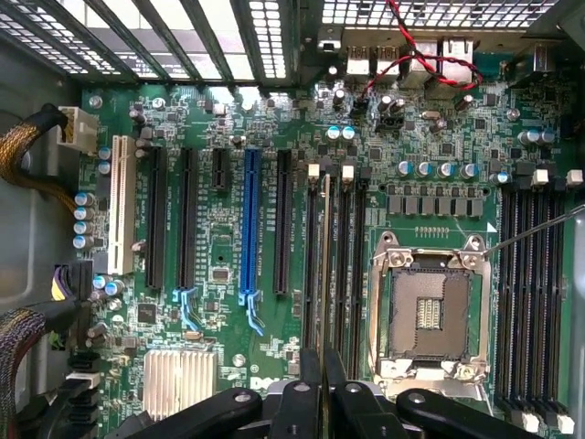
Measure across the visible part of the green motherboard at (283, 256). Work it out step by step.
Physical span ≈ 30.9 cm
Edge pixels: (93, 260), (571, 251)
Span in pixels = √((571 − 93)² + (260 − 251)²) = 478 px
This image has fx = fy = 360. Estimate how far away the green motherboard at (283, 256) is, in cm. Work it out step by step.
Depth = focal length × physical span ÷ span in pixels = 360 × 30.9 ÷ 478 = 23.3 cm
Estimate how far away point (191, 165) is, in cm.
23.0
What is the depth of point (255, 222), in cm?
22.6
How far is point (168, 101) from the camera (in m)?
0.235
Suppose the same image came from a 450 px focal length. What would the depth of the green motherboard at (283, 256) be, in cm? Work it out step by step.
Depth = focal length × physical span ÷ span in pixels = 450 × 30.9 ÷ 478 = 29.1 cm
